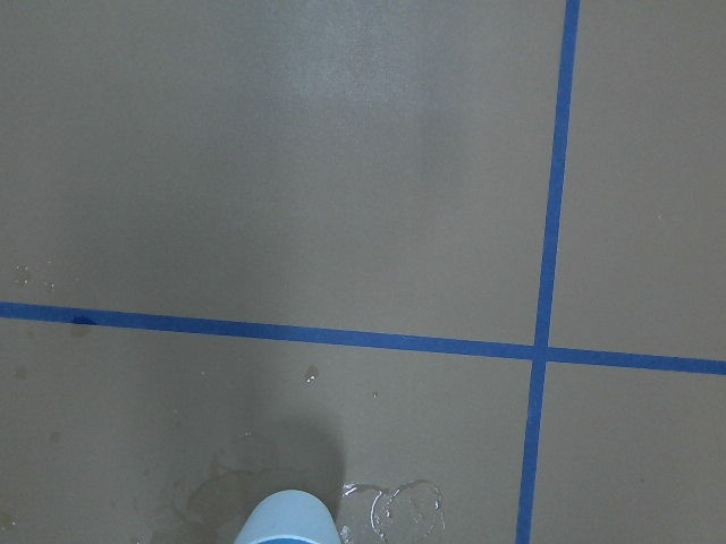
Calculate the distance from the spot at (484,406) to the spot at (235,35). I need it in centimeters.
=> I get 29.8 cm.
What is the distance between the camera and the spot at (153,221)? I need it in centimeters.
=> I'd say 33.9 cm.
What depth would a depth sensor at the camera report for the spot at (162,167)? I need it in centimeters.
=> Maybe 33.9 cm.
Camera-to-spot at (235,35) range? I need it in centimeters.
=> Looks like 34.3 cm.
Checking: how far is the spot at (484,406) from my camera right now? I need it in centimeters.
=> Around 35.7 cm.
